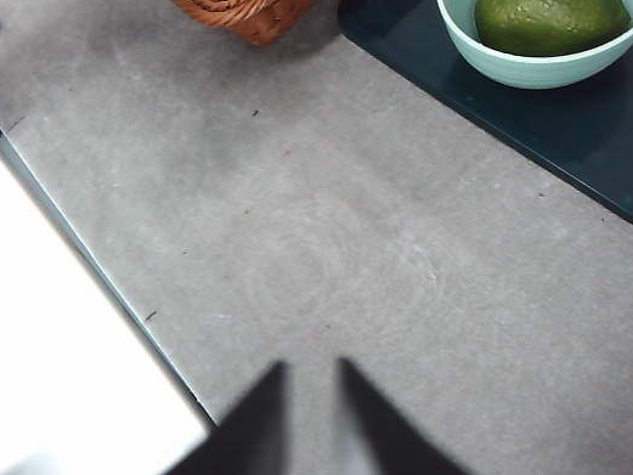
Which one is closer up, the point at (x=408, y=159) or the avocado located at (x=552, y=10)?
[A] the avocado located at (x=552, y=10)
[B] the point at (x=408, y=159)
A
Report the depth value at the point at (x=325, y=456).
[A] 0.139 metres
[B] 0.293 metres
B
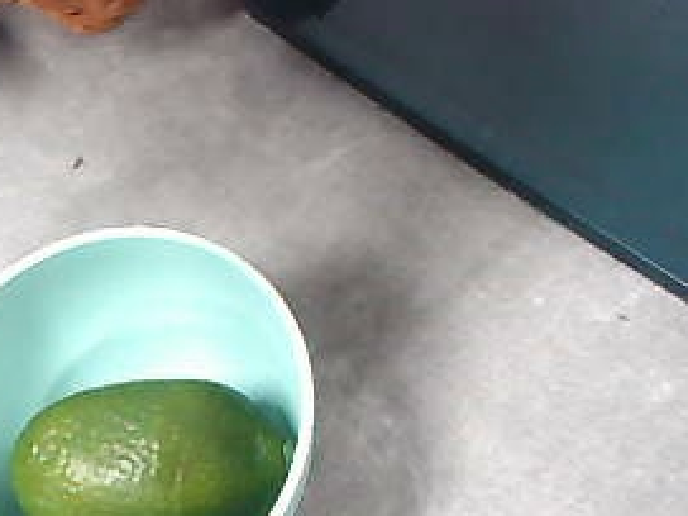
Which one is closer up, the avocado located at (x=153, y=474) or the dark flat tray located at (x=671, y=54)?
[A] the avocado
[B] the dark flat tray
A
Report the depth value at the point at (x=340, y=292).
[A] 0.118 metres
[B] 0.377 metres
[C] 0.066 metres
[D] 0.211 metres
B
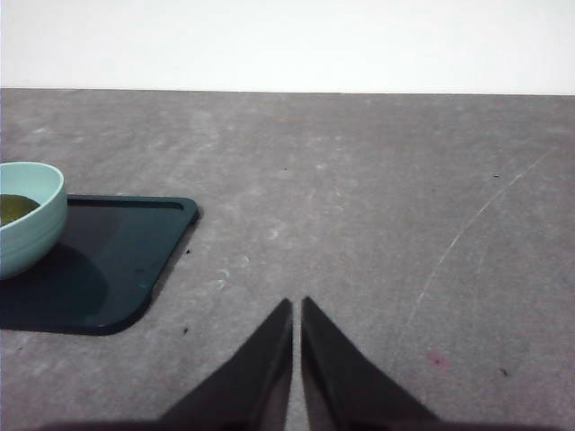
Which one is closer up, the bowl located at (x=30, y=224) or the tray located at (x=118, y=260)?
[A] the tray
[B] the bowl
B
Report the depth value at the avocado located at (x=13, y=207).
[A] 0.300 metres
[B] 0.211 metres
A
